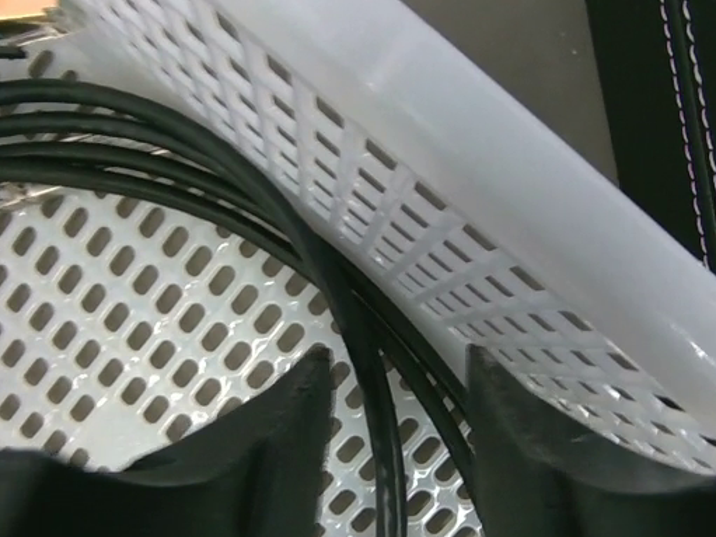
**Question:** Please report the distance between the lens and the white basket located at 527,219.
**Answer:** About 2.9 in.

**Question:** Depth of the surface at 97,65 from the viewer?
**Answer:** Its depth is about 6.7 in.

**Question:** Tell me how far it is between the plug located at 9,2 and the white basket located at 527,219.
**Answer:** About 5.7 in, straight-line.

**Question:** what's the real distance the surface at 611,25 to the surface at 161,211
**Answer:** My estimate is 5.7 in.

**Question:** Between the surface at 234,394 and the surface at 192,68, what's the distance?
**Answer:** Looks like 4.0 in.

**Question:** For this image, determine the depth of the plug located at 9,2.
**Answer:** It's roughly 5.7 in from the lens.

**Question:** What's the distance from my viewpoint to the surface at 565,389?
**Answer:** The depth is 4.9 in.

